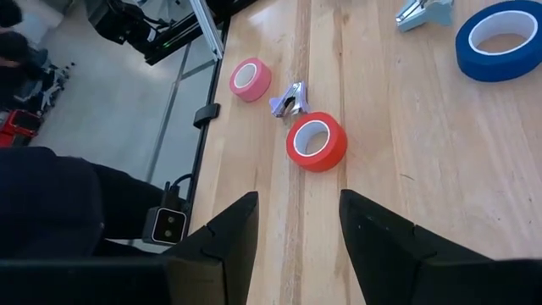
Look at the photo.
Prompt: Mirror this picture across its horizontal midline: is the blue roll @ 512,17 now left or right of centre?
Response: right

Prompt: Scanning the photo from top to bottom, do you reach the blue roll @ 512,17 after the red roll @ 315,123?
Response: no

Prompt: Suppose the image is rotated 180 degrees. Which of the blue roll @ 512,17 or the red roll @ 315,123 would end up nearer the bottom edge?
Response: the blue roll

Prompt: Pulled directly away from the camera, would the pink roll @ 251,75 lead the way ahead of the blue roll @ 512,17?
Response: yes

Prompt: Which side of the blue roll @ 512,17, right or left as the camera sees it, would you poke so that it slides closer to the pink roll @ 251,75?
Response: right

